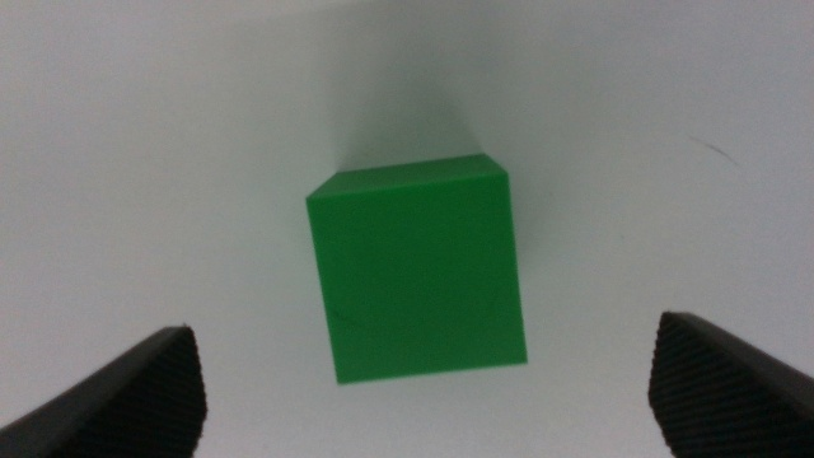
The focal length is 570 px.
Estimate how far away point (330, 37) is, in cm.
17.6
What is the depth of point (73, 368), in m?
0.198
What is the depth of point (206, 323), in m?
0.195
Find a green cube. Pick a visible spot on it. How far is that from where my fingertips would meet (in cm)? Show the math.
Where the fingertips would meet: pixel (434, 387), depth ≈ 11.9 cm
Green cube: pixel (413, 233), depth ≈ 13.7 cm
Ahead = object depth - fingertip depth = 13.7 - 11.9 = 1.8 cm
Right of the fingertips ≈ -0.4 cm
Down from the fingertips ≈ -3.2 cm
Distance = √(ahead² + right² + down²) = √(1.8² + (-0.4)² + (-3.2)²) = 3.7 cm
